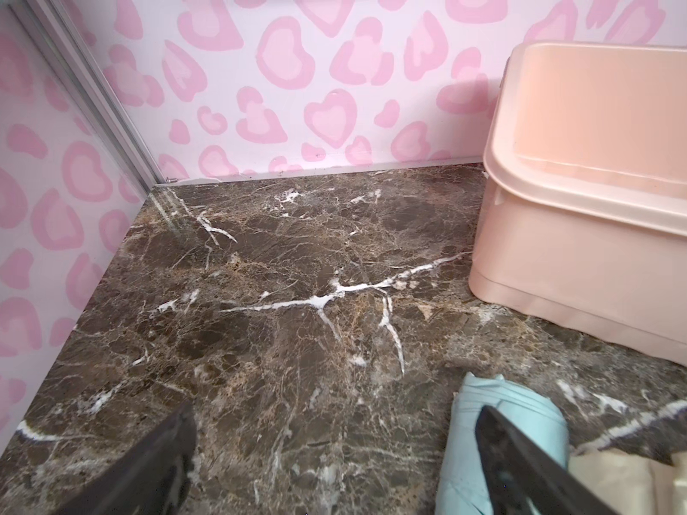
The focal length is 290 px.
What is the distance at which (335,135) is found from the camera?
1.326 ft

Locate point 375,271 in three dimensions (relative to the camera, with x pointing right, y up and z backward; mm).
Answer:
(34, -14, -312)

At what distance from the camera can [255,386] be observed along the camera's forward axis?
24.6 cm

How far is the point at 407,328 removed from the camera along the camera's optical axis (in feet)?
0.89

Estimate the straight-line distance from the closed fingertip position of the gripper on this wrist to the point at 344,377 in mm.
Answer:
158

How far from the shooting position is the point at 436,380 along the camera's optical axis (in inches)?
9.54

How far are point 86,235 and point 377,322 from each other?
0.37 meters

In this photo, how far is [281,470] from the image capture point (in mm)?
210

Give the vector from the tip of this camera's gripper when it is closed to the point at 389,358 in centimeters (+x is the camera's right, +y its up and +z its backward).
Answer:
(4.3, -3.3, -16.0)

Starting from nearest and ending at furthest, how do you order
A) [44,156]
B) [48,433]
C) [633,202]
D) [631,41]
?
[633,202] < [48,433] < [44,156] < [631,41]

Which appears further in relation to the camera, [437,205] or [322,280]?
[437,205]

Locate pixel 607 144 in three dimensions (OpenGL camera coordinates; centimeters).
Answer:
(27.7, 11.1, -31.2)

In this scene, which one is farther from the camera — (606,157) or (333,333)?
(606,157)

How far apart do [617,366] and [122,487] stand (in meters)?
0.33

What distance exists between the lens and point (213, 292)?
0.31m

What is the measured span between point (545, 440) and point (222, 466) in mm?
218

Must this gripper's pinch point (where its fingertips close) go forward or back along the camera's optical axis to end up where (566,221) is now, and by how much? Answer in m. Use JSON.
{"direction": "forward", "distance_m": 0.075}

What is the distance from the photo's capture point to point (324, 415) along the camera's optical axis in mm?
230

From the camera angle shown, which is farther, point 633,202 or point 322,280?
point 322,280

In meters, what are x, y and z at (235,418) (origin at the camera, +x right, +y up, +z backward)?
(-0.088, -0.123, -0.231)

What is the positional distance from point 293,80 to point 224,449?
37.1 centimetres

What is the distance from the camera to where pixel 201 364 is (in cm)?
26.0

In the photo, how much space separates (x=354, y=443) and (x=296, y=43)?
38.3 cm

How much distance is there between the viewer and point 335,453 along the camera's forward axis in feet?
0.70

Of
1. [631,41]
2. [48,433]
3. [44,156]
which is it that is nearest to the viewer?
[48,433]

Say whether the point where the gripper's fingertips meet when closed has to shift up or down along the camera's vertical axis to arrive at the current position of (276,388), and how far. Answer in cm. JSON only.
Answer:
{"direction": "down", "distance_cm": 5.5}

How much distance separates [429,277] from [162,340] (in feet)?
0.90
